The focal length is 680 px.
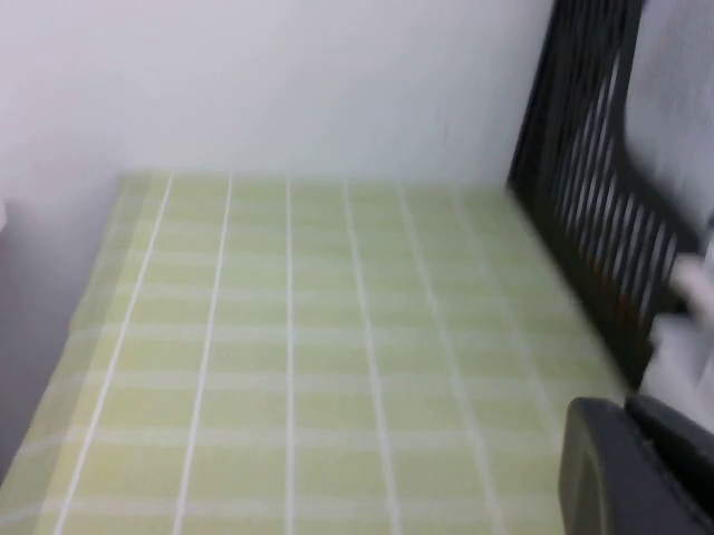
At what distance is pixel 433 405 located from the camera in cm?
38.6

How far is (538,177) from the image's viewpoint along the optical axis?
0.569 metres

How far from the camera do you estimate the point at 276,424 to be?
1.177 ft

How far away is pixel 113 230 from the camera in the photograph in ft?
1.620

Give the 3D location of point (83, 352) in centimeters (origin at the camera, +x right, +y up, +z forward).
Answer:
(-15.7, -4.5, 38.8)

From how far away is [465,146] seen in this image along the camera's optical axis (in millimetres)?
595

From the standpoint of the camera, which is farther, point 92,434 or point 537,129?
point 537,129

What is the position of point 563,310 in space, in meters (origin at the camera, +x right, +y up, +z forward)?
(0.145, -0.026, 0.482)

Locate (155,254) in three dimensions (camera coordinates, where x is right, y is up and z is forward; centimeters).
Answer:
(-14.2, 1.4, 47.4)

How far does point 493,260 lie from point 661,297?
0.499 ft

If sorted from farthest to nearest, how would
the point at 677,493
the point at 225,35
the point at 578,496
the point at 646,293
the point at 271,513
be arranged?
1. the point at 225,35
2. the point at 646,293
3. the point at 271,513
4. the point at 578,496
5. the point at 677,493

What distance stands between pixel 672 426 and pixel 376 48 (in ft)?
1.581

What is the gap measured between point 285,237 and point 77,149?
0.187 meters

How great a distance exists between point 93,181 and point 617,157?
0.405 meters

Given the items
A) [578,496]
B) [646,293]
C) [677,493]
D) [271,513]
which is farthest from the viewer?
[646,293]

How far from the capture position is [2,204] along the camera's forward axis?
55.4 centimetres

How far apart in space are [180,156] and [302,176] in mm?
103

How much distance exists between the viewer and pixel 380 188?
0.602 meters

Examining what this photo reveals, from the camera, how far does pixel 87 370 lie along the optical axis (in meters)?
0.375

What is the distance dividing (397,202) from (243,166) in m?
0.135

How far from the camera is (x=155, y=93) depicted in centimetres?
53.3

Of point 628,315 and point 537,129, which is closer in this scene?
point 628,315
